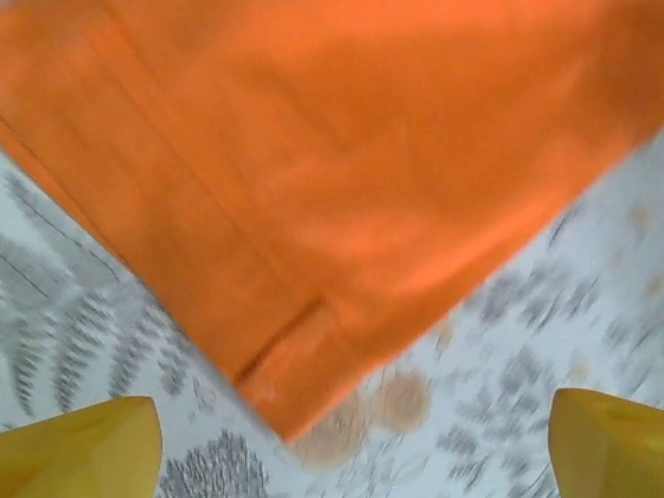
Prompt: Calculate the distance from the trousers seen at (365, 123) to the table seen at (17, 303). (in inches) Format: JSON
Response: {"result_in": 6.5}

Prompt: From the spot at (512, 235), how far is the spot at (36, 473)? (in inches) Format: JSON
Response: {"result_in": 10.2}

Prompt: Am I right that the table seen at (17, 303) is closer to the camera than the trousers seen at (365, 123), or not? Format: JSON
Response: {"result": true}

